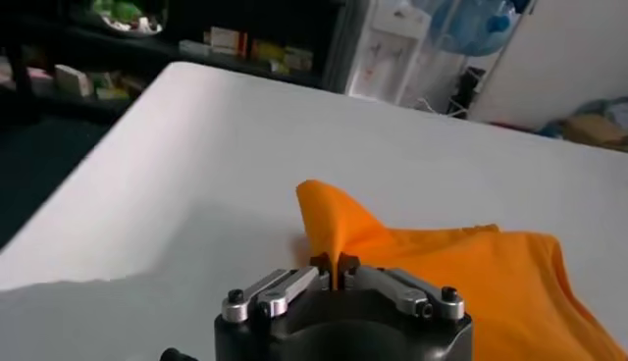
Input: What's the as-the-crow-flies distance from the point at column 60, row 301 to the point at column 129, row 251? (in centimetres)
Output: Just about 5.2 centimetres.
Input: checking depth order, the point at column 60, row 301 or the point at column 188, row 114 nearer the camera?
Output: The nearer one is the point at column 60, row 301.
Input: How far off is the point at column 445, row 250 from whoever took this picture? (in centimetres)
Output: The depth is 30.2 centimetres.
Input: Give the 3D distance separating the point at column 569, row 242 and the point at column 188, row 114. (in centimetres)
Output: Best guess: 51.8 centimetres.
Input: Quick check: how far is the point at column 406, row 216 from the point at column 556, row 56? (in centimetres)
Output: Somewhere around 223.9 centimetres.
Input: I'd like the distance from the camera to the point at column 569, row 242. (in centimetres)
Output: It's roughly 40.1 centimetres from the lens.
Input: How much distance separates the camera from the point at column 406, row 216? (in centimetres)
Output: Depth: 36.8 centimetres.
